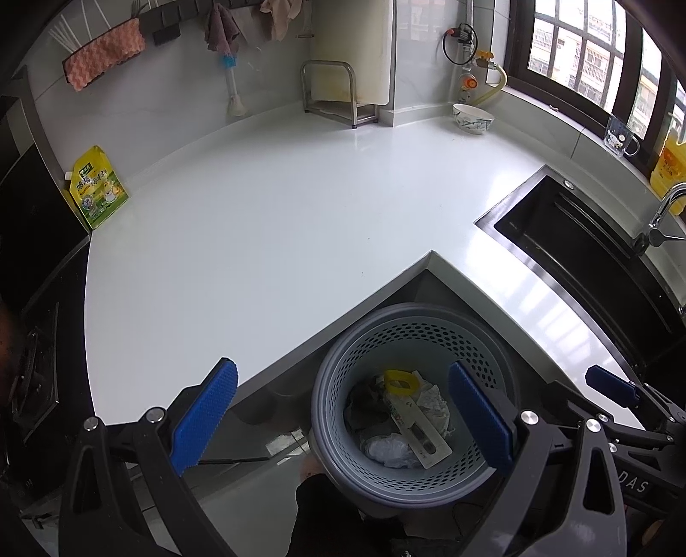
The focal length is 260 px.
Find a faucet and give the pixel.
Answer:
(655,236)

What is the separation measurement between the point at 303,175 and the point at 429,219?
223mm

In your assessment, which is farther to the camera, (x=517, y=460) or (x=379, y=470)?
(x=379, y=470)

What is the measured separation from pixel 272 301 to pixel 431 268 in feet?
0.666

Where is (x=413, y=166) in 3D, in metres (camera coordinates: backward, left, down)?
(-0.430, -0.129, -0.220)

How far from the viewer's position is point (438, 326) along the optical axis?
1.175 feet

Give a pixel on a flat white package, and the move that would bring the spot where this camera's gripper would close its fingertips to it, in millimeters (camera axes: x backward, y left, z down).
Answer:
(425,437), offset (-256, -143, 227)

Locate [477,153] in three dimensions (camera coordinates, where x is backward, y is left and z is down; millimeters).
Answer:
(-476, -301, -299)

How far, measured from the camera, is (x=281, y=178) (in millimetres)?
417

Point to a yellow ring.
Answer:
[399, 381]

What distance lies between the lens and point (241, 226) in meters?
0.350

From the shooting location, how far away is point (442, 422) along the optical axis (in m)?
0.405

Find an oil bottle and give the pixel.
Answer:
(669, 167)

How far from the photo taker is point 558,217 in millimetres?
479

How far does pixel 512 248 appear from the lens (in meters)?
0.312

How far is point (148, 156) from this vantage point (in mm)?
441

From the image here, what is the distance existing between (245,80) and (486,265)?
66.8 centimetres

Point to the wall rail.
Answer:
(189, 12)

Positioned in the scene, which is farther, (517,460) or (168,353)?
(168,353)

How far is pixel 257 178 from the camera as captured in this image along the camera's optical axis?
42.2 centimetres

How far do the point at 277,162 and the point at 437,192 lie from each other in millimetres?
300

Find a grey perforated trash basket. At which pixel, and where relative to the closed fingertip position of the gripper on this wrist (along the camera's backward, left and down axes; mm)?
(429, 330), offset (-243, -129, 30)

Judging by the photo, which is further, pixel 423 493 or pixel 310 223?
pixel 310 223
